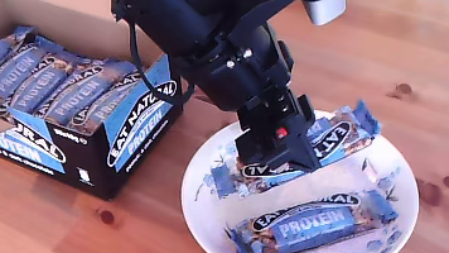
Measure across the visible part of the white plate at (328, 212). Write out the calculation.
Physical span ≈ 18.8 cm
Opposite edges: (182, 198), (415, 221)
Apparent span = √((415 - 182)² + (221 - 198)²) = 234 px
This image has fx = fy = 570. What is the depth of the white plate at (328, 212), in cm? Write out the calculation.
Depth = focal length · physical span / apparent span = 570 · 18.8 / 234 = 45.8 cm
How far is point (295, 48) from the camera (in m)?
0.66
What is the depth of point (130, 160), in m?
0.54
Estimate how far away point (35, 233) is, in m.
0.52
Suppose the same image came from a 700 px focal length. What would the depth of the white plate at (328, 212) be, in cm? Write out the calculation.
Depth = focal length · physical span / apparent span = 700 · 18.8 / 234 = 56.2 cm
